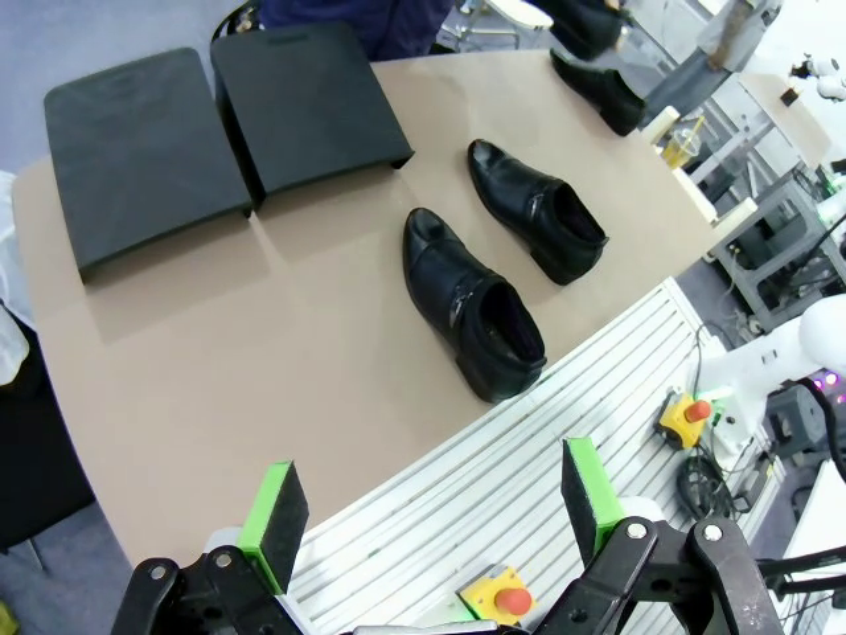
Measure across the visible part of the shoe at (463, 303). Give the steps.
Physical span ≈ 10.0 cm
Edges: (433, 324), (501, 277)
Span in the image = √((501 − 433)² + (324 − 277)²) = 83 px
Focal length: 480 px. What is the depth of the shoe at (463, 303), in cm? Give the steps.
Distance = focal length × physical span / span in the image = 480 × 10.0 / 83 = 57.8 cm
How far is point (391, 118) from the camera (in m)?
0.615
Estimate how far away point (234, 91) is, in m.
0.516
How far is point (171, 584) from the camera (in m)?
0.086
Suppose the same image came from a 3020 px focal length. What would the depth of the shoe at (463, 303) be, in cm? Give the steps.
Distance = focal length × physical span / span in the image = 3020 × 10.0 / 83 = 363.9 cm
